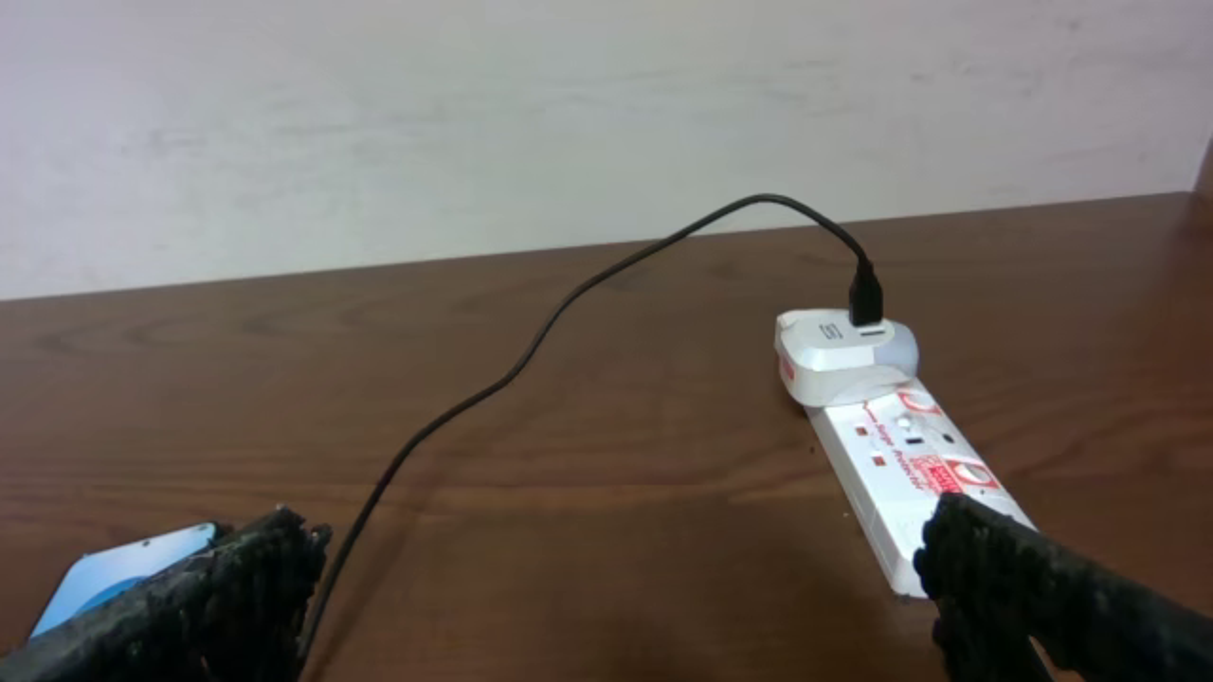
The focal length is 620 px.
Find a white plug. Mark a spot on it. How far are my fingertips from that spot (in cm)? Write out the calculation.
Where the fingertips would meet: at (599, 564), depth ~ 9.5 cm
White plug: at (844, 362), depth ~ 31.9 cm
Ahead = object depth - fingertip depth = 31.9 - 9.5 = 22.4 cm
Right of the fingertips ~ 12.7 cm
Down from the fingertips ~ -2.2 cm
Straight-line distance = sqrt(ahead**2 + right**2 + down**2) = sqrt(22.4**2 + 12.7**2 + (-2.2)**2) = 25.8 cm
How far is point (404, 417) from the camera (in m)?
0.407
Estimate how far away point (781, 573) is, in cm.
27.7
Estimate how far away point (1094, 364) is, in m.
0.382
